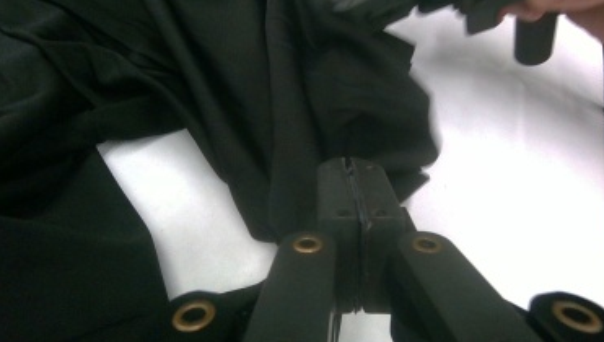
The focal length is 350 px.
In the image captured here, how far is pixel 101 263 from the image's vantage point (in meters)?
0.115

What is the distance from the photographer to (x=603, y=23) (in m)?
0.194

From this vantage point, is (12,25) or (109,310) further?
(12,25)

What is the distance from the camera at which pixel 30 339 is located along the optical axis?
0.327ft

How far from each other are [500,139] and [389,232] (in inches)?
7.00

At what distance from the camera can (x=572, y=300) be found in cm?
5.8

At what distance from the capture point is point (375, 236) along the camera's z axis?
79 millimetres

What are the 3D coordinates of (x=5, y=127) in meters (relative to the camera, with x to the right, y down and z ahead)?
(-0.100, -0.015, 0.121)

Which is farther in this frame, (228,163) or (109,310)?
(228,163)

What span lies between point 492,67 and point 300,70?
6.31 inches

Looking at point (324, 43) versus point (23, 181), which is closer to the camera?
point (23, 181)

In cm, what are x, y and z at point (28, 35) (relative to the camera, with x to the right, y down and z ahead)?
(-11.0, -5.5, 14.4)

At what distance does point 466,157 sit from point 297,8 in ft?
0.433

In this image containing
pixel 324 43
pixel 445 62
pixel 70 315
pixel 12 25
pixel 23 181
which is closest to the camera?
pixel 70 315

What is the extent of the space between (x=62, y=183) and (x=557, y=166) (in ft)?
0.877

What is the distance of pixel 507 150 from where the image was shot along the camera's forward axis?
21.4cm

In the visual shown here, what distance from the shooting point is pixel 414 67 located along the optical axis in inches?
9.03

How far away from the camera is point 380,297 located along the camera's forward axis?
0.081 meters

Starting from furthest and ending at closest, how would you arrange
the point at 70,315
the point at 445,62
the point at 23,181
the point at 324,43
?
the point at 445,62, the point at 324,43, the point at 23,181, the point at 70,315

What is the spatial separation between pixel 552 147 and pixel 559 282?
9.9cm

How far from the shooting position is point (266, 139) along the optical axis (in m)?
0.164

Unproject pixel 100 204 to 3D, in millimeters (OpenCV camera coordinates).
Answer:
(-73, 12, 129)

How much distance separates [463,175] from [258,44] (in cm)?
13.4
